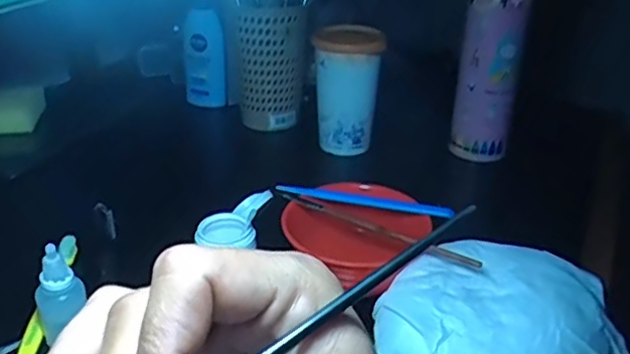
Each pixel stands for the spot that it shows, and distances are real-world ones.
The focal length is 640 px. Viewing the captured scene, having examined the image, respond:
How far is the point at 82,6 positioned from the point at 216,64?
22.3 centimetres

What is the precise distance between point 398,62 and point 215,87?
9.41 inches

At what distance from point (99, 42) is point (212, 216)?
19.65 inches

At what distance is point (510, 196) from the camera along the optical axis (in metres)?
0.804

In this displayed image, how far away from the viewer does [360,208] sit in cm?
50.2

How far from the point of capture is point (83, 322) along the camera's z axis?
0.200m

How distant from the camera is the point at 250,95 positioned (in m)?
0.733

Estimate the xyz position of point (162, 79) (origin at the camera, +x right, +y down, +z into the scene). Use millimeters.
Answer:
(-206, -131, 863)

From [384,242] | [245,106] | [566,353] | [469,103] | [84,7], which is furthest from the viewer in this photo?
[84,7]

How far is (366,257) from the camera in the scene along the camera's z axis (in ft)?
1.634

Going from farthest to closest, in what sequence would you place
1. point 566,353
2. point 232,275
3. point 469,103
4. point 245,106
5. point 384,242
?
point 245,106, point 469,103, point 384,242, point 566,353, point 232,275

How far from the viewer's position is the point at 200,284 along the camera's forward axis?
0.584 feet

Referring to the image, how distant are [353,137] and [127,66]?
376mm

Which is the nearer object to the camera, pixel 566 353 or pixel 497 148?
pixel 566 353

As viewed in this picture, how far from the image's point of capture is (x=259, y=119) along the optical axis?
74.7 centimetres

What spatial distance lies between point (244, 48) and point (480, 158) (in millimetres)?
283

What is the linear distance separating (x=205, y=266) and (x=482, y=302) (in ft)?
0.951

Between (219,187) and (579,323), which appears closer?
(579,323)

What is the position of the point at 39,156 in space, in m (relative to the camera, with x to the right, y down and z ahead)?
(-0.285, -0.021, 0.660)

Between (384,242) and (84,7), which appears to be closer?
(384,242)

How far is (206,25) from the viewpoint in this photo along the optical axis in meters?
0.754

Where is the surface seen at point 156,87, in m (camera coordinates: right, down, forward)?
(-0.218, -0.123, 0.878)

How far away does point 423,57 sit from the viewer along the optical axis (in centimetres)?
77.7
